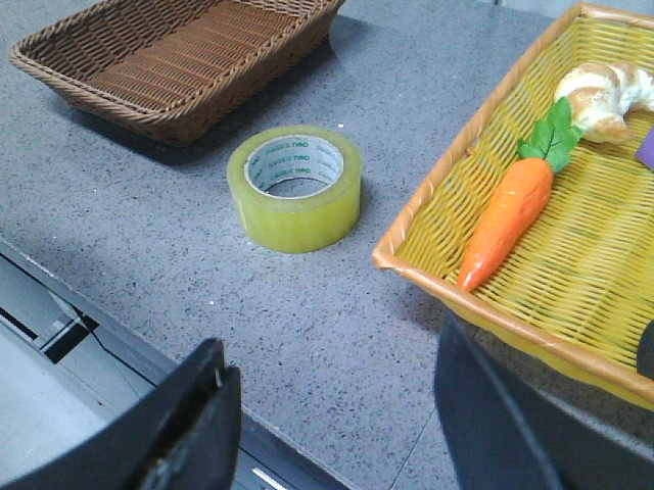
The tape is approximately 103 mm in width.
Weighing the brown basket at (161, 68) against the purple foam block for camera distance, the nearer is the purple foam block.
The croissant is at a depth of 441 mm.
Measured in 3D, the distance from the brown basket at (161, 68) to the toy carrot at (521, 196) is 435 mm.
